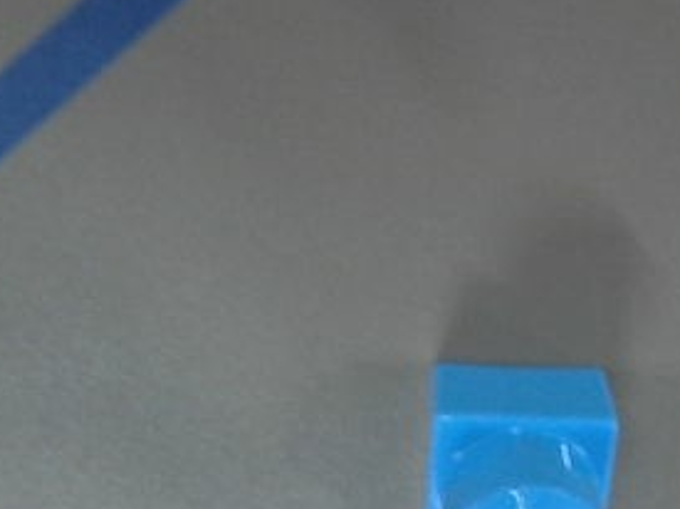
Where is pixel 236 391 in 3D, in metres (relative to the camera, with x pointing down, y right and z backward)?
(0.026, -0.019, -0.217)

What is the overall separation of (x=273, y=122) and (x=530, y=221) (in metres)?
0.047

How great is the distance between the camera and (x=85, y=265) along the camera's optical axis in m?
0.208

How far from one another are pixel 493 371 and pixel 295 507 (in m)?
0.050

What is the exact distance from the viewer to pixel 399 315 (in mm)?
209

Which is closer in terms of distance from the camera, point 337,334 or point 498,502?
point 498,502

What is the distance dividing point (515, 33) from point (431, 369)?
64mm

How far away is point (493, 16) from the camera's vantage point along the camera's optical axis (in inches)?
7.33

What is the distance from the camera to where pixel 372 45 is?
190 mm

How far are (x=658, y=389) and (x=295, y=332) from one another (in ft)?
0.227

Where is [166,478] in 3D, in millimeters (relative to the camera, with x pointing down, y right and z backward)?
(43, -33, -226)

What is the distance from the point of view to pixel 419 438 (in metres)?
0.220

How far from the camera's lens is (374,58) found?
0.624 ft

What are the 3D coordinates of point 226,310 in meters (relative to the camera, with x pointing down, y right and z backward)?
(0.010, -0.020, -0.211)

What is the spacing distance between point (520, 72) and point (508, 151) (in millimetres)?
14

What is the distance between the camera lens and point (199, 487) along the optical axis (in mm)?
227

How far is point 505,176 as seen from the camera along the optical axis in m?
0.197

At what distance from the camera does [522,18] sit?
0.186 metres

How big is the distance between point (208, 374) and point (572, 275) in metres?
0.069

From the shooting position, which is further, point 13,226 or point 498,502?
point 13,226
